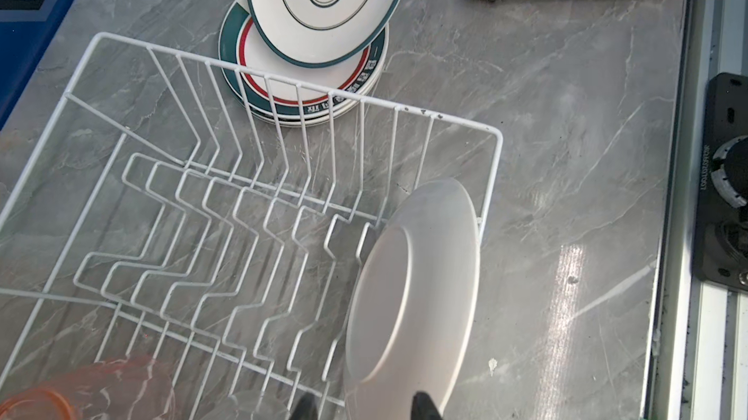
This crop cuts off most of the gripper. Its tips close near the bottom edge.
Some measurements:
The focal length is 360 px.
the white plate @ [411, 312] offset from the jaw tips along pointing direction: 8.8 cm
the white plate horizontal side vs hand: Right
